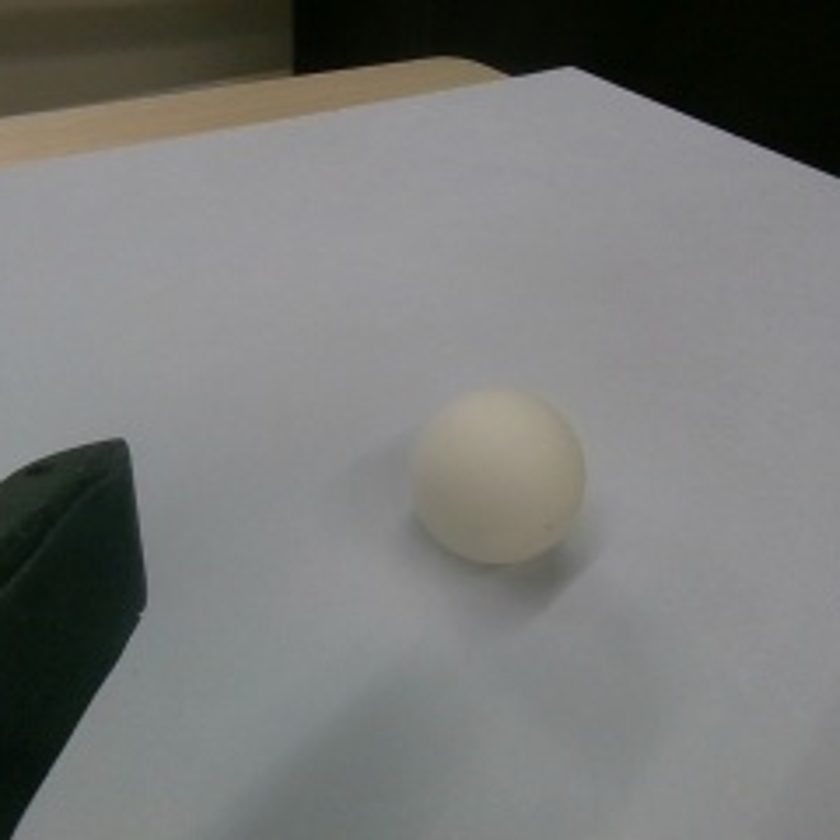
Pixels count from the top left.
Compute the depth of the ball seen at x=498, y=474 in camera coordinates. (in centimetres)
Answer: roughly 15.8 cm
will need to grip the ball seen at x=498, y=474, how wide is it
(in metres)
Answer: roughly 0.038 m
